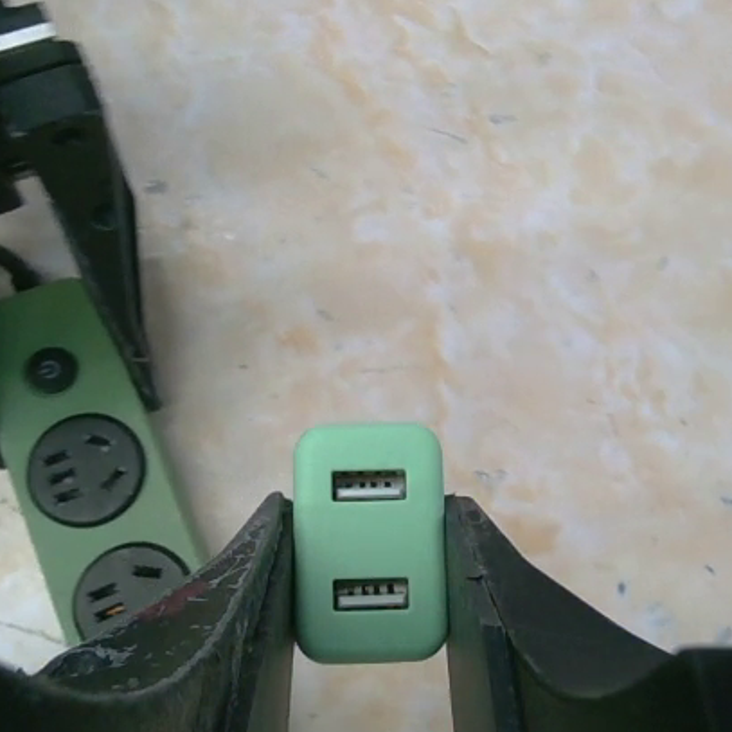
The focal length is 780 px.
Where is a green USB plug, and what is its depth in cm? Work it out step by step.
Pixel: (371, 601)
Endpoints: (368, 424), (372, 662)
Size in the image = √((372 − 368)² + (662 − 424)²) = 238 px
Real size ≈ 3.9 cm
Distance from the camera = focal length × real size ÷ size in the image = 780 × 3.9 ÷ 238 = 12.8 cm
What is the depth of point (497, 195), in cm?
31.9
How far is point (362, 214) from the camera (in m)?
0.31
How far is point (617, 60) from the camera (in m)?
0.34
